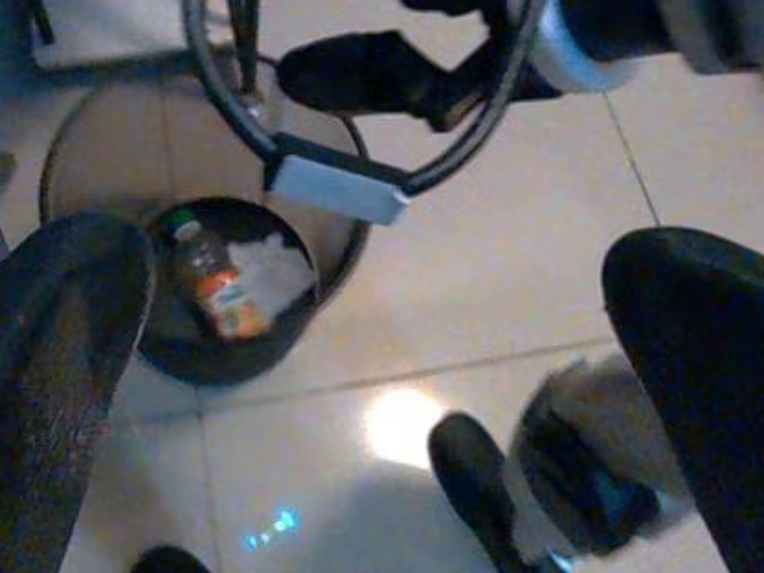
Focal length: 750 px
Input: Along its longest axis, how long is the bottle at pixel column 206, row 270 in centimetres? Number only.
Output: 14.0
Input: Along the viewing direction, how far away is the bottle at pixel column 206, row 270 in centimetres? Number only.
Output: 71.4
Input: How wide is the bottle at pixel column 206, row 270 where the fingers would close on it in centimetres? Number only.
Output: 5.2
